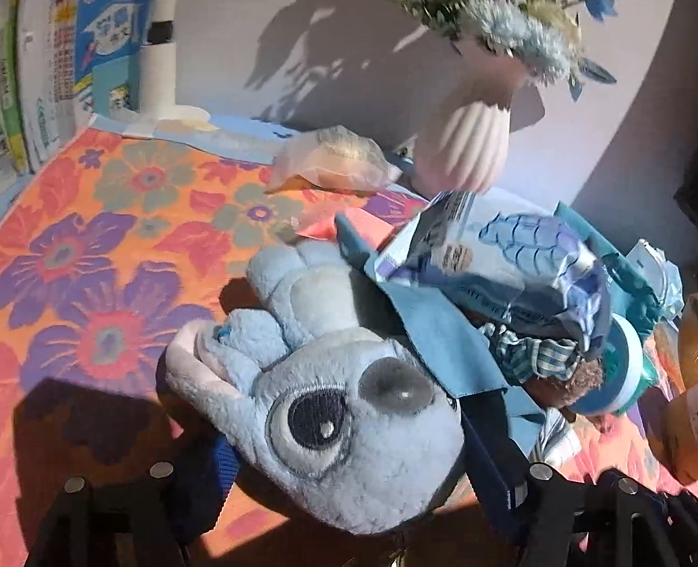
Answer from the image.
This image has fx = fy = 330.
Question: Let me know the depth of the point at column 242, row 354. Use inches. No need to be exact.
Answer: 4 inches

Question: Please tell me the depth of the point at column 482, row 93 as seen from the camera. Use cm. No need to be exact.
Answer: 24 centimeters

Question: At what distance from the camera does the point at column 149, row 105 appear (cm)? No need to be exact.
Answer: 31 centimeters

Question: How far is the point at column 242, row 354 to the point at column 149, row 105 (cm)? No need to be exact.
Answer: 39 centimeters

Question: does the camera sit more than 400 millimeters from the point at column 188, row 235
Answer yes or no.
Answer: no

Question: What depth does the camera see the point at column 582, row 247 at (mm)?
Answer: 125 millimeters

